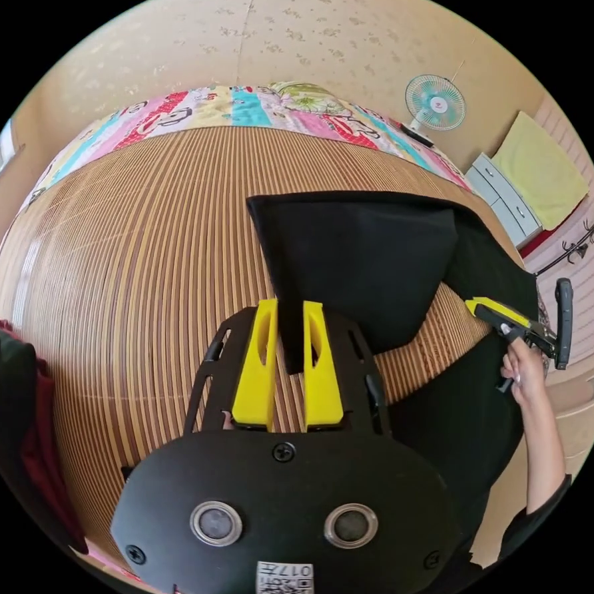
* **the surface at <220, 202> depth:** 0.26 metres
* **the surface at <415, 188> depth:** 0.46 metres
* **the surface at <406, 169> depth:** 0.51 metres
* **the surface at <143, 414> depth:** 0.13 metres
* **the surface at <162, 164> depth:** 0.27 metres
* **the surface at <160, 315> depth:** 0.18 metres
